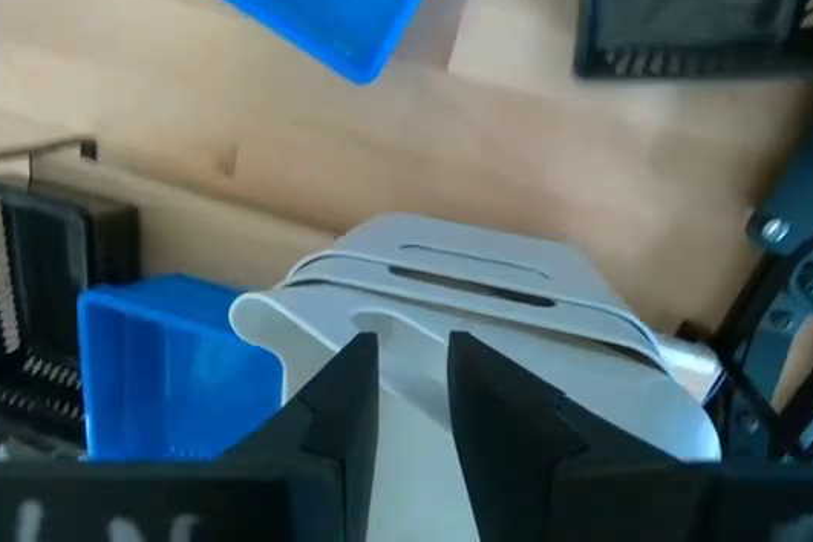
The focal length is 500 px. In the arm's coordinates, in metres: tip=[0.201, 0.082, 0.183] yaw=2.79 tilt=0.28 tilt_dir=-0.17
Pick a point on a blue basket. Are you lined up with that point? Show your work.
Blue basket: pixel (181, 386)
Spot straight below the gripper: (483, 169)
Offset right in the picture ≈ -0.204 m
Offset up in the picture ≈ -0.169 m
Picture right, in the arm's axes = (cos(yaw), sin(yaw)) = (cos(2.79), sin(2.79)) = (-0.939, 0.344)
Picture up, in the arm's axes = (-sin(yaw), cos(yaw)) = (-0.344, -0.939)
Move = offset right × picture right + offset up × picture up = -0.204 × (-0.939, 0.344) + (-0.169) × (-0.344, -0.939) = (0.250, 0.089) m
Target = tip + move = (0.201, 0.082) + (0.250, 0.089) = (0.451, 0.171) m
Distance to move = √(0.250² + 0.089²) = 0.265 m
Lined up (within 0.02 m)? 0.265 ≥ 0.02, so no
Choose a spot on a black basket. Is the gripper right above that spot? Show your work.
Black basket: pixel (11, 245)
Spot straight below the gripper: (483, 169)
Offset right in the picture ≈ -0.306 m
Offset up in the picture ≈ -0.059 m
Picture right, in the arm's axes = (cos(yaw), sin(yaw)) = (cos(2.79), sin(2.79)) = (-0.939, 0.344)
Picture up, in the arm's axes = (-sin(yaw), cos(yaw)) = (-0.344, -0.939)
Move = offset right × picture right + offset up × picture up = -0.306 × (-0.939, 0.344) + (-0.059) × (-0.344, -0.939) = (0.308, -0.050) m
Target = tip + move = (0.201, 0.082) + (0.308, -0.050) = (0.509, 0.032) m
Distance to move = √(0.308² + (-0.050)²) = 0.312 m
Lined up (within 0.02 m)? 0.312 ≥ 0.02, so no
